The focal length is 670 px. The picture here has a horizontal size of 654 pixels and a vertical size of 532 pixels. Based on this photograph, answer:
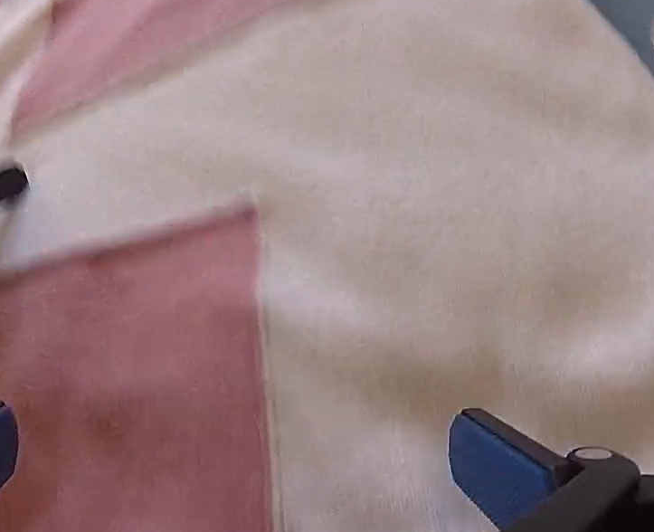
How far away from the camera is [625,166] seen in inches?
7.22

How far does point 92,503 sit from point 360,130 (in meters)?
0.15

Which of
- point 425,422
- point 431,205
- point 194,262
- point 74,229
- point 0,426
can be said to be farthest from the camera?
point 74,229

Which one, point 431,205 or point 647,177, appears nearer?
point 647,177

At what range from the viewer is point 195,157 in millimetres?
254

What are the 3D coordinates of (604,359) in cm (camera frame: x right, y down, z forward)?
(7.1, 2.3, 15.9)

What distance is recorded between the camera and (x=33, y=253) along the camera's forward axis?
0.26 metres

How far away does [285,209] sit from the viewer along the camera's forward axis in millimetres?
224

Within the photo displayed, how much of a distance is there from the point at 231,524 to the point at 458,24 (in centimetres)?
18.9

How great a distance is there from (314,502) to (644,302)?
0.10 metres

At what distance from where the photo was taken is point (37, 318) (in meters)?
0.24

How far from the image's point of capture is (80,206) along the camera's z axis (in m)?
0.27

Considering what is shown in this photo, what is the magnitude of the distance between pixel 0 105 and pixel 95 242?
16.2 cm

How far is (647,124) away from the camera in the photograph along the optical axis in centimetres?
18.6

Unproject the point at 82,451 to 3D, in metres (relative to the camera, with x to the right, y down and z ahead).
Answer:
(-0.078, 0.061, 0.202)

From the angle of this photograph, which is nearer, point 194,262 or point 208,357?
point 208,357

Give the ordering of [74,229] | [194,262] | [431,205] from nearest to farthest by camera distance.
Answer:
[431,205] < [194,262] < [74,229]

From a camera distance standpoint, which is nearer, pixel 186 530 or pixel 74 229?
pixel 186 530

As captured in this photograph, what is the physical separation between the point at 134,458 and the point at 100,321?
0.182 feet

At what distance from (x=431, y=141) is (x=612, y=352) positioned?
9.2cm

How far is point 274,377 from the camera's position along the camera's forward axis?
0.19 meters

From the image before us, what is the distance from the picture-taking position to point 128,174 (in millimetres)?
265

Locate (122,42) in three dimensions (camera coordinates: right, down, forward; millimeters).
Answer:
(-105, -117, 326)
